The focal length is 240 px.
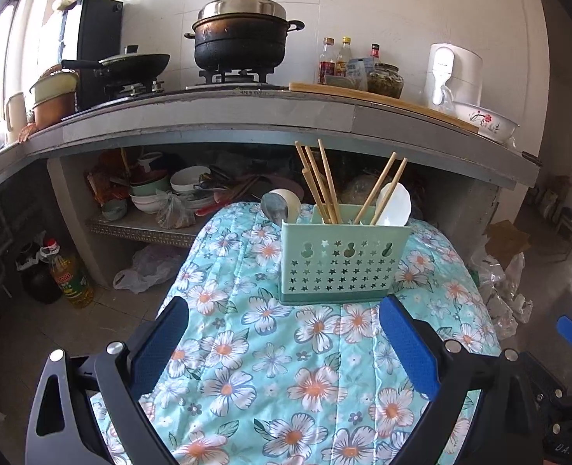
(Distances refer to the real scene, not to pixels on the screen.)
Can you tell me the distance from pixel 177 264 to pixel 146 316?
0.280 metres

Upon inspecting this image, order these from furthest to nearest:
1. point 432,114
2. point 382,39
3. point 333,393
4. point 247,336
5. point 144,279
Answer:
point 144,279 > point 382,39 > point 432,114 > point 247,336 > point 333,393

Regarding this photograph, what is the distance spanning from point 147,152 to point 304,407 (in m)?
1.240

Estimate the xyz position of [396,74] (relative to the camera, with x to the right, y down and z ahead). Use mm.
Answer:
(366, -522, 599)

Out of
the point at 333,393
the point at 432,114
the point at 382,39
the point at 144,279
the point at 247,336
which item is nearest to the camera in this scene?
the point at 333,393

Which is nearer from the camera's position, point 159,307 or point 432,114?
point 432,114

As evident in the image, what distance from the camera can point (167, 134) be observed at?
1.524 feet

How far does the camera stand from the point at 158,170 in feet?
2.614

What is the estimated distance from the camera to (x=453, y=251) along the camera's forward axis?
0.476 m

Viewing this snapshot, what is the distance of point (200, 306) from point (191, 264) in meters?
0.115

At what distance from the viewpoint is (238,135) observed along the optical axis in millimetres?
462

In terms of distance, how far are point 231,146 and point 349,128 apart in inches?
22.89

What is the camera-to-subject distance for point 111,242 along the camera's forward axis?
881mm

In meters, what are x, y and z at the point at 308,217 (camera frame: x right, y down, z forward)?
(0.050, -0.034, 0.533)

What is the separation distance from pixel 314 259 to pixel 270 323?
0.108m

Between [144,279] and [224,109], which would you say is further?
[144,279]

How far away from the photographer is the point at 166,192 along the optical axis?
0.701m

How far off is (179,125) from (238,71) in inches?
12.68

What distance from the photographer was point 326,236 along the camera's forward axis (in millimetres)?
301

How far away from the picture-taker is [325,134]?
16.56 inches

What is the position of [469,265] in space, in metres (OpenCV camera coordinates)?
(0.693, 0.123, 0.700)

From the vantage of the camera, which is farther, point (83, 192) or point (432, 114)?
point (83, 192)

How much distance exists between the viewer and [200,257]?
0.431 metres
